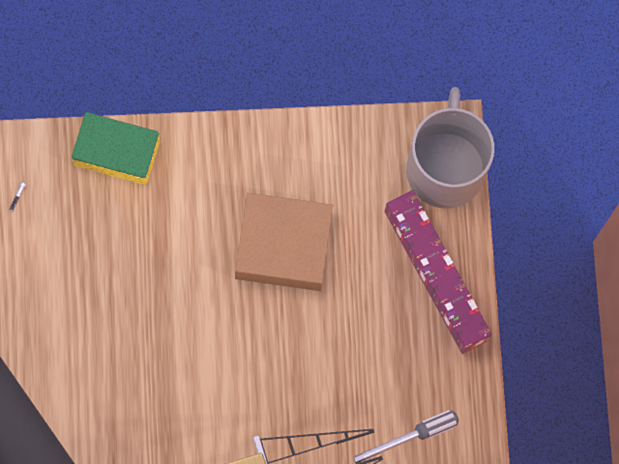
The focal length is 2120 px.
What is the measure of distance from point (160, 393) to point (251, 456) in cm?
22.7

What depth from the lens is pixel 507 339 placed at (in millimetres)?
3225

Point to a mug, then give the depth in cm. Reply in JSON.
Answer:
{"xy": [450, 156], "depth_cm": 245.7}

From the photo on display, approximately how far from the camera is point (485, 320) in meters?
2.416

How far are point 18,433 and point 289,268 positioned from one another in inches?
16.25

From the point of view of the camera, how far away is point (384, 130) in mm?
2467

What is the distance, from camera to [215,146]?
2.456 meters

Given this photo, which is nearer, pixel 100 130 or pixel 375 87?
pixel 100 130

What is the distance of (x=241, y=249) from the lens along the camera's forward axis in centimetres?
238.4

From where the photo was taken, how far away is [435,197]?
241.0 cm

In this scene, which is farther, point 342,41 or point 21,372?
point 342,41

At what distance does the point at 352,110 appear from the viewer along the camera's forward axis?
247.1cm

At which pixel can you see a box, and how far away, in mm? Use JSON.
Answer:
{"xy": [283, 242], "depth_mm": 2388}

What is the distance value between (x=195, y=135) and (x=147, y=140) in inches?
2.62

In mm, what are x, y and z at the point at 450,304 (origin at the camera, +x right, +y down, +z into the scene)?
(158, 82, 2377)

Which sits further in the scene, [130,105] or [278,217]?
[130,105]

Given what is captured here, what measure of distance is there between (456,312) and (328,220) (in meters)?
0.177

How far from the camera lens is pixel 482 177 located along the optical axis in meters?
2.365

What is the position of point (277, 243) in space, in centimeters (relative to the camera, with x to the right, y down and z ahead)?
(-3.6, 1.3, 238.7)
